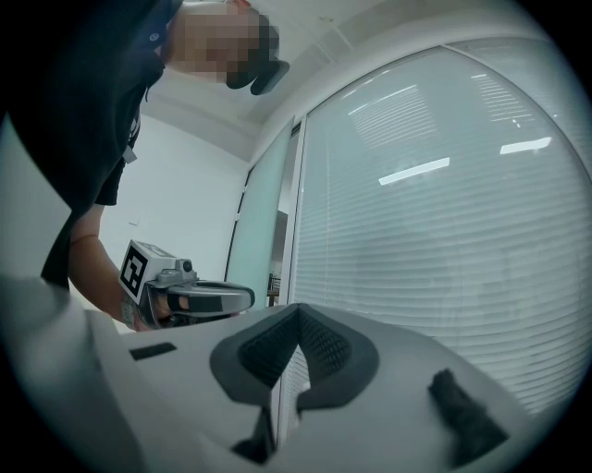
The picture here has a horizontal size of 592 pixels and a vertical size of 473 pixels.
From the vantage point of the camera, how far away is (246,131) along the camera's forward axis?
184.1 cm

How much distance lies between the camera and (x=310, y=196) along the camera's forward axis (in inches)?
25.75

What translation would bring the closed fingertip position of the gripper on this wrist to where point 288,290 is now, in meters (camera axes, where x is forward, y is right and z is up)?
(0.456, -0.030, -0.176)

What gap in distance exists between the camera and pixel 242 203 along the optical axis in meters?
1.448

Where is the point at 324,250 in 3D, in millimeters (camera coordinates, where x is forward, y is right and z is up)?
(517, 102, -56)

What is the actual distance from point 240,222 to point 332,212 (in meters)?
1.093

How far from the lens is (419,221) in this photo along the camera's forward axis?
0.308 metres

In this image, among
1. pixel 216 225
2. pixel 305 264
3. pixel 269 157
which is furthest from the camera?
pixel 216 225

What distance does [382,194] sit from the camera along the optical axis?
40.5 cm

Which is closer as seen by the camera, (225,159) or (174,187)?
(174,187)

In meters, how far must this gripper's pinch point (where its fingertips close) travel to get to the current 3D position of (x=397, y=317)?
0.363

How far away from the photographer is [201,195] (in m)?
1.329

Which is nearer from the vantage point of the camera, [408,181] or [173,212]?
[408,181]

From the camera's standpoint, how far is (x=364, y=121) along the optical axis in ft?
1.691

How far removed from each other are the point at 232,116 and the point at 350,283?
271.5cm

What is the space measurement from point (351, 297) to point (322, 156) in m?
0.670

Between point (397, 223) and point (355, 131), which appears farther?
point (355, 131)

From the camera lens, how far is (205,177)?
138.3cm

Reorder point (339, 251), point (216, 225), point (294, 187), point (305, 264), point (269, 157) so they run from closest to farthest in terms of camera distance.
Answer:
point (339, 251) → point (305, 264) → point (294, 187) → point (269, 157) → point (216, 225)

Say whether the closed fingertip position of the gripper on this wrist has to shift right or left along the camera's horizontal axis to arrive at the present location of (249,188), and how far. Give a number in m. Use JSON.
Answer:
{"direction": "left", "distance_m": 0.498}

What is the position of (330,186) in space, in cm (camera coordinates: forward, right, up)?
(57.7, 14.5, 21.6)

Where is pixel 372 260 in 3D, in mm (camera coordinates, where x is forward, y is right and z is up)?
(383, 223, -72)

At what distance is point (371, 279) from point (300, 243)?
33.5 centimetres

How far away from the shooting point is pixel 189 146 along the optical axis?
127.9 cm

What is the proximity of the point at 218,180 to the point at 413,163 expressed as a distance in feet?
5.861

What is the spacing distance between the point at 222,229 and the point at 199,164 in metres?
0.842

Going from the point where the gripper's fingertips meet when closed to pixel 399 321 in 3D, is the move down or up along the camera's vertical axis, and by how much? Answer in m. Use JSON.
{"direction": "down", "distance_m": 0.172}
